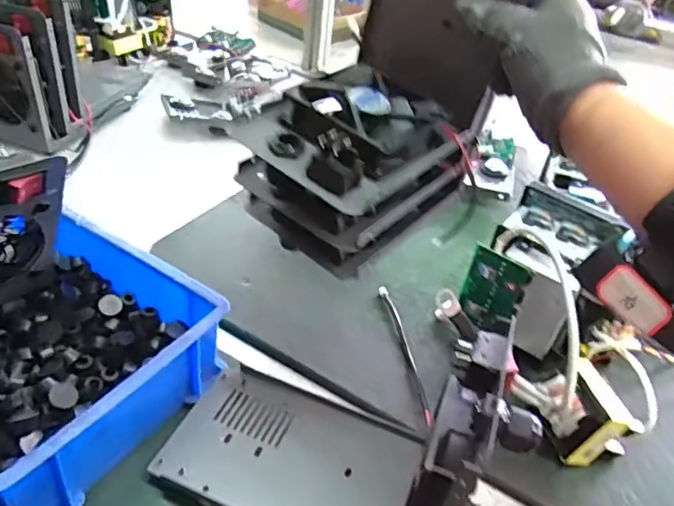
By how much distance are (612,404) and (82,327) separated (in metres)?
0.44

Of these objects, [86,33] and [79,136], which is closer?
[79,136]

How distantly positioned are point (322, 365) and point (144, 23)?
2.959ft

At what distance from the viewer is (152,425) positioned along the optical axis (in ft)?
1.41

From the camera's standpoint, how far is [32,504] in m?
0.35

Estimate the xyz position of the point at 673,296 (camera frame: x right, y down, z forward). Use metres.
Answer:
(0.185, 0.024, 0.307)

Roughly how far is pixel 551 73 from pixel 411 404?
0.28 metres

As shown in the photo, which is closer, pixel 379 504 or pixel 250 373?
pixel 379 504

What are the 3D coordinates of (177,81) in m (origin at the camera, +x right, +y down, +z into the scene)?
(-0.278, -0.298, 0.975)

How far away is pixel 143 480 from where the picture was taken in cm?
40.6

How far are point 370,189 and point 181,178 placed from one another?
0.49 m

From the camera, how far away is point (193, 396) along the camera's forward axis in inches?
18.27

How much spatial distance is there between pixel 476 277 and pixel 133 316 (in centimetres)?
29.9

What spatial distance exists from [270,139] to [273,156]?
1.2 cm

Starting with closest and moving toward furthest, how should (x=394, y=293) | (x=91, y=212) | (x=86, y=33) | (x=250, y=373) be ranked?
(x=250, y=373), (x=394, y=293), (x=91, y=212), (x=86, y=33)

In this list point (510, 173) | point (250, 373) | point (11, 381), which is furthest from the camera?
point (510, 173)

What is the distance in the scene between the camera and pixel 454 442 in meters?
0.32

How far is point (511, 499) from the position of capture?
0.43 metres

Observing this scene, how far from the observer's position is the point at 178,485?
39.6 centimetres

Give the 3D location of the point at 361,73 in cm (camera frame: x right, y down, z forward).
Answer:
(1.9, -13.8, 43.1)

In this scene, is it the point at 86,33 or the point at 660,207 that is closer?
the point at 660,207

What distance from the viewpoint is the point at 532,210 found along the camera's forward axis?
515mm

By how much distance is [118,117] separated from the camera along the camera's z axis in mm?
884
